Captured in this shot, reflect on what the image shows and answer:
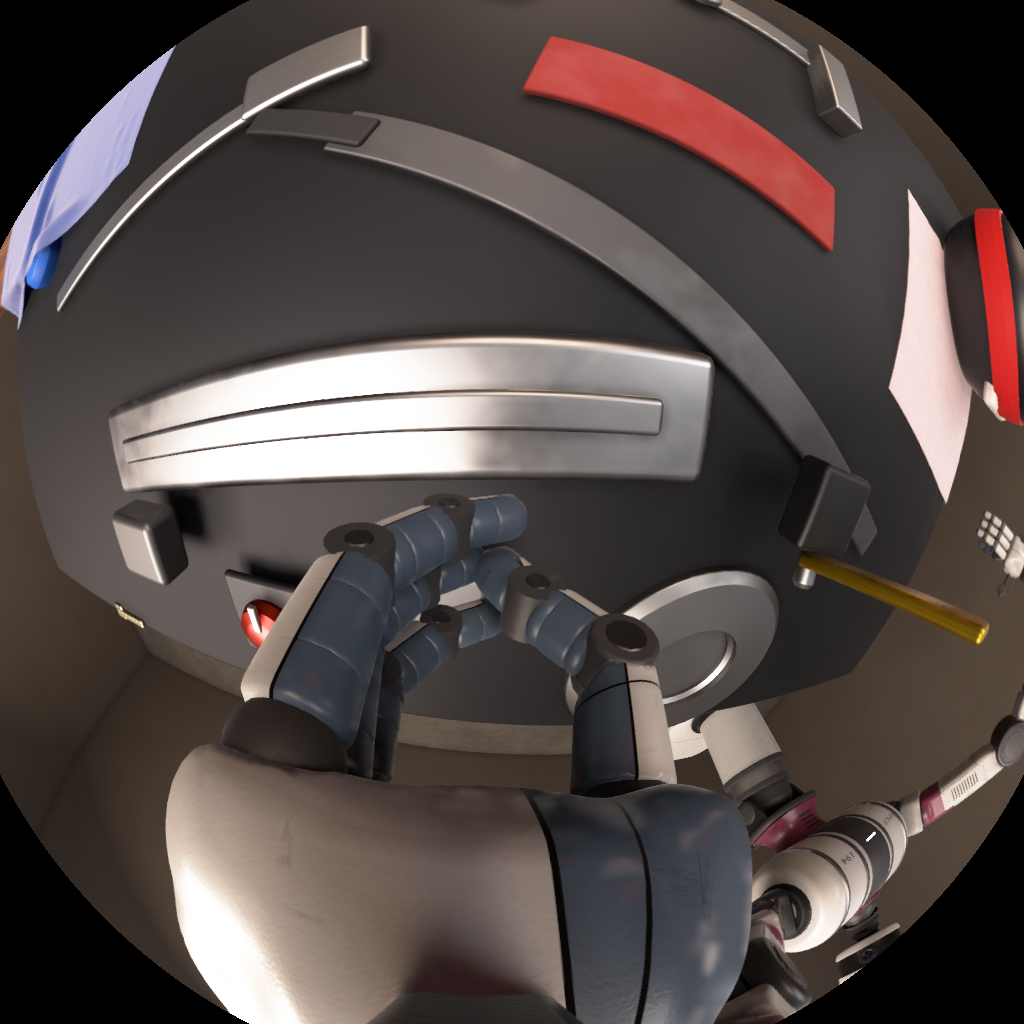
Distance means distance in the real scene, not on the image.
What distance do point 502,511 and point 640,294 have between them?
15.9 centimetres

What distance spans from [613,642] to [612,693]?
0.02 metres

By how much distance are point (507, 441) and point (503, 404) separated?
0.073ft

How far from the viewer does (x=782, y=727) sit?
5.302ft

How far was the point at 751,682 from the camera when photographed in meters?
0.33

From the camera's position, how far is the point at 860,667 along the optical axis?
116.0 cm

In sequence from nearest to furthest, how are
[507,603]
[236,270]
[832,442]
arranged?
1. [507,603]
2. [236,270]
3. [832,442]

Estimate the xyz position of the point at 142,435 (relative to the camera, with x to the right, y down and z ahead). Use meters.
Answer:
(-0.293, -0.061, 0.157)

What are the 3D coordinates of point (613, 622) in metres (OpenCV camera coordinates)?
(0.029, 0.032, 0.093)

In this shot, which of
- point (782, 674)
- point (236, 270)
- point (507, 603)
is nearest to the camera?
point (507, 603)

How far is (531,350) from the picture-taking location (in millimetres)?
165

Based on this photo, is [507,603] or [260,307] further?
[260,307]

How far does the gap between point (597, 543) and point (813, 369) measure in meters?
0.23

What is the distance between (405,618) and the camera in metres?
0.10

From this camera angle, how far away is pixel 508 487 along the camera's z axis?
217 mm

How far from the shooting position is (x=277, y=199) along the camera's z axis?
0.12m

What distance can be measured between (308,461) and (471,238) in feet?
0.53

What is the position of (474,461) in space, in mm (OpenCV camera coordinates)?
(-21, -28, 188)

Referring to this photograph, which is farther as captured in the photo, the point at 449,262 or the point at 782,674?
the point at 782,674

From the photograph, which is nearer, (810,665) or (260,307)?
(260,307)

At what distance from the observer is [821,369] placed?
0.18 m

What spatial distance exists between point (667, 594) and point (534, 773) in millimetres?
1938

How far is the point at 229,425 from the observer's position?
162mm
